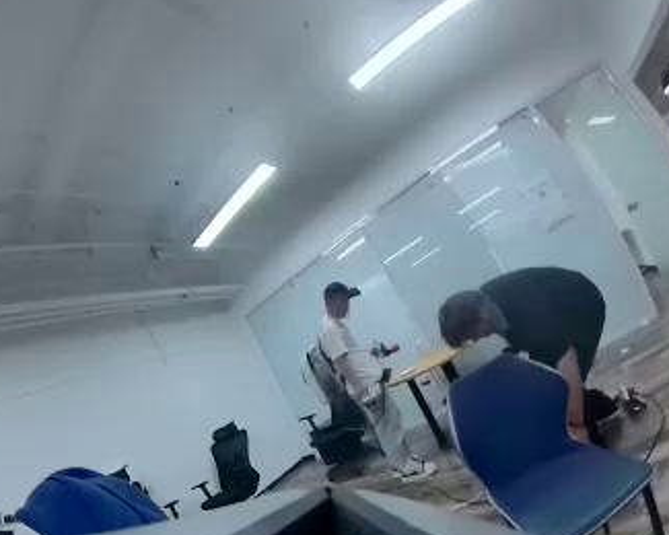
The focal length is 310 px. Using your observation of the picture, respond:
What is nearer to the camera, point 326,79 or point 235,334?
point 326,79

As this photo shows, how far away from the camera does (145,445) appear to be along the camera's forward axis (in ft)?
8.390

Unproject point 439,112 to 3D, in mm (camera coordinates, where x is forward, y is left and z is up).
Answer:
(3239, -1109, 1715)

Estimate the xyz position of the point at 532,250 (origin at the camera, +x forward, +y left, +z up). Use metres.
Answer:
(2.764, -1.904, 0.235)

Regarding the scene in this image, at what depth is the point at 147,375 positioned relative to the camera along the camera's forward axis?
10.132 ft

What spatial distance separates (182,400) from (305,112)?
3511 millimetres

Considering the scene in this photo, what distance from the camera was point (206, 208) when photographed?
12.739 ft

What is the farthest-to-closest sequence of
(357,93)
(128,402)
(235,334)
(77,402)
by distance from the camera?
(235,334)
(357,93)
(128,402)
(77,402)

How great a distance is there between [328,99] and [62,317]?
11.591 ft

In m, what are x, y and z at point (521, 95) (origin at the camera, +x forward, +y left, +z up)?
(2.826, -1.863, 1.833)

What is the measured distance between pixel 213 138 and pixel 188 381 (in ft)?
9.125

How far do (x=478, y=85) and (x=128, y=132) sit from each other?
349.5 centimetres

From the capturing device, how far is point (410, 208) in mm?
3371

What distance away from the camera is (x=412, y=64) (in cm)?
302.9

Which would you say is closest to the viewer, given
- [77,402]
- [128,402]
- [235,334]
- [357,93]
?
[77,402]

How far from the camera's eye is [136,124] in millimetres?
2655

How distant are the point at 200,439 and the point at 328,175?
136.68 inches

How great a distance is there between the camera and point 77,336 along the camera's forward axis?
9.148 feet

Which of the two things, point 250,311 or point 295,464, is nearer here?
point 295,464

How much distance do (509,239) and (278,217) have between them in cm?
279.7

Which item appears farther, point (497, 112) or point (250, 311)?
point (250, 311)

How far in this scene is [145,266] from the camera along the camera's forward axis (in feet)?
12.102

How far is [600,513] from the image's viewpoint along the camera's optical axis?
0.470 metres
